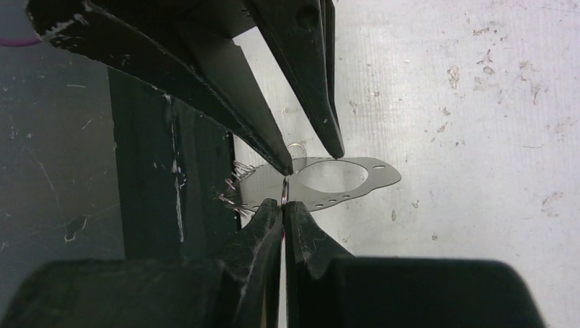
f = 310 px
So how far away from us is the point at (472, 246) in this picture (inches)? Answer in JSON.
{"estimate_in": 11.9}
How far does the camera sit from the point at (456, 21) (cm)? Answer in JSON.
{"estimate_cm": 30.4}
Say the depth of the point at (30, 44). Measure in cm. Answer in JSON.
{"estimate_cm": 36.5}
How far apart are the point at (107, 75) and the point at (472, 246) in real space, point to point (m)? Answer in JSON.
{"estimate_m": 0.426}
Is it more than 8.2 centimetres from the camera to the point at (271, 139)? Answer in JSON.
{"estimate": true}
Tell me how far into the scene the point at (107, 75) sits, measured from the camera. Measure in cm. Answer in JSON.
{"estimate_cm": 35.2}
